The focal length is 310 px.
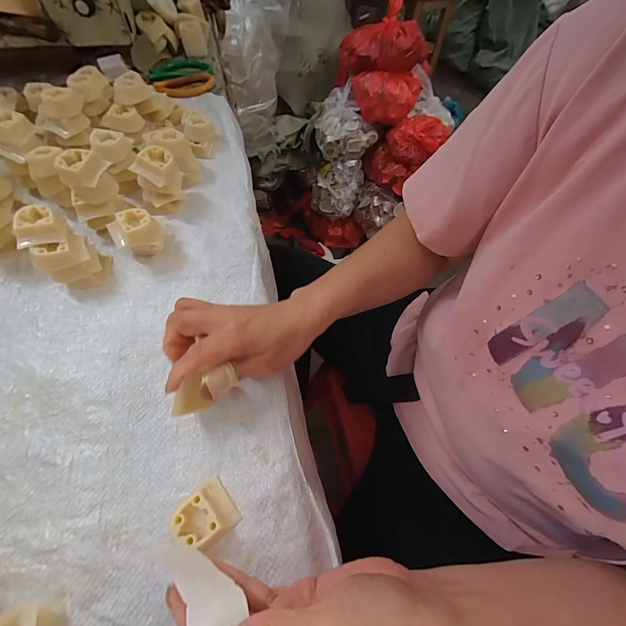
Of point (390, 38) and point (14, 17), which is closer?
point (14, 17)

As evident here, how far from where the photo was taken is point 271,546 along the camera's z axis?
229mm

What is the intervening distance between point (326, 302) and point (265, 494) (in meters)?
0.163

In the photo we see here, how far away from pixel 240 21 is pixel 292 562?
121.2 centimetres

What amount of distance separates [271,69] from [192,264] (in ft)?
3.388

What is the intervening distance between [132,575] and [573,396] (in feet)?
1.050

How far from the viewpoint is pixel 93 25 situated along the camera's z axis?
18.49 inches

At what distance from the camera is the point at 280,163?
117.5cm

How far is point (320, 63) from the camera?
1.192 m

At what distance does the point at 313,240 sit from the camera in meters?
1.299

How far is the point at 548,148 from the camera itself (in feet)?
0.657

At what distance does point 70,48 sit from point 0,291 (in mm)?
430

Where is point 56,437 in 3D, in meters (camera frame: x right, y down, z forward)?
(-0.211, 0.102, 0.258)

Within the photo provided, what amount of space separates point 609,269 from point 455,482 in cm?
24.6

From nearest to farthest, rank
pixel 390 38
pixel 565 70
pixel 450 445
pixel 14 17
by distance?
pixel 565 70
pixel 450 445
pixel 14 17
pixel 390 38

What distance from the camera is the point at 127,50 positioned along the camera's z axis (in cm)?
50.7

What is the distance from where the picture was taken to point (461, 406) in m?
0.281

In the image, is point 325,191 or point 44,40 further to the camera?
point 325,191

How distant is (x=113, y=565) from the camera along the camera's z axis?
0.721ft

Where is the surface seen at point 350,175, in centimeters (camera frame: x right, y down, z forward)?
(13.9, -51.0, 116.6)

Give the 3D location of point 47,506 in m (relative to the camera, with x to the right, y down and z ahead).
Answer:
(-0.199, 0.145, 0.235)

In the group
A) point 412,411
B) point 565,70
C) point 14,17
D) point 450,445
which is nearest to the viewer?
point 565,70

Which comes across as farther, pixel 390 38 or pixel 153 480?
pixel 390 38
